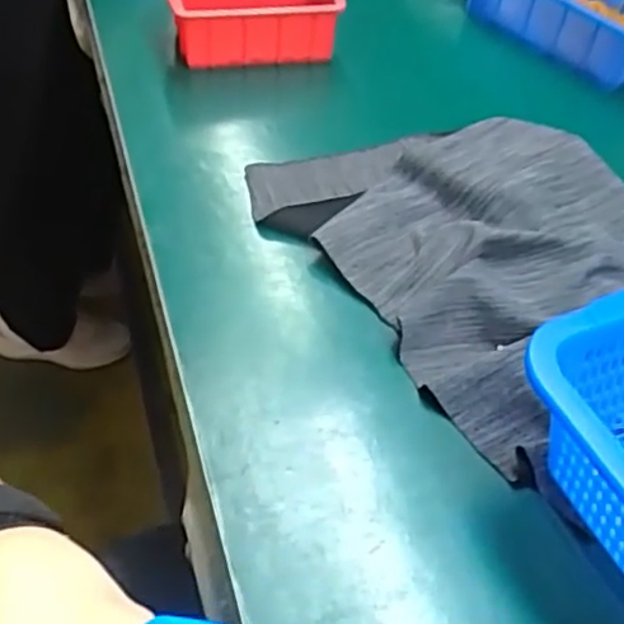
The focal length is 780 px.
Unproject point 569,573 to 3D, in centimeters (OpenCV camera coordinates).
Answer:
(13.5, 13.7, 39.8)

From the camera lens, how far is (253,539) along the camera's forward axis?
401 millimetres

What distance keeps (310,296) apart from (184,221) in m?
0.11

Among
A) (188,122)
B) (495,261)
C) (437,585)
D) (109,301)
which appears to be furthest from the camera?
(109,301)

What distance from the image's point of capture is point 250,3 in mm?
685

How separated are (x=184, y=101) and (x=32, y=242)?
1.00 metres

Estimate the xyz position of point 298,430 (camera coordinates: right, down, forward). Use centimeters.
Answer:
(-0.8, 6.8, 44.6)

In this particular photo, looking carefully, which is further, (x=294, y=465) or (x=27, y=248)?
(x=27, y=248)

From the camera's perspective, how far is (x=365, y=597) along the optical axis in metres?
0.38

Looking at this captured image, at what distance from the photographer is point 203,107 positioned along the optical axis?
0.69 metres

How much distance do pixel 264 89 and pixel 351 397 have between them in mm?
352

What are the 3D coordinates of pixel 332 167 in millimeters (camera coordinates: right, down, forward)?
(16, -113, 609)

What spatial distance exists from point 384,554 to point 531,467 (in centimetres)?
9.9

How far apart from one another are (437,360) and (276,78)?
34.7cm

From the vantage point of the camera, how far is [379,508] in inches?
16.38

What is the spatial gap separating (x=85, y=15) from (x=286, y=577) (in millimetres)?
607

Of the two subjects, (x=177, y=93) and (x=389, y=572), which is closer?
(x=389, y=572)

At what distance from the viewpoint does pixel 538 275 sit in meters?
0.51

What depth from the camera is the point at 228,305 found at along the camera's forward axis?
0.51m

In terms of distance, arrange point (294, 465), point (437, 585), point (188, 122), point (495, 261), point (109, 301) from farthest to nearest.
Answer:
point (109, 301)
point (188, 122)
point (495, 261)
point (294, 465)
point (437, 585)

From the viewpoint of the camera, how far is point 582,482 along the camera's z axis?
0.39 meters

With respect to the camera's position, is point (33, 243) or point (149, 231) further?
point (33, 243)

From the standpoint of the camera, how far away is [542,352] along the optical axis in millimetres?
374
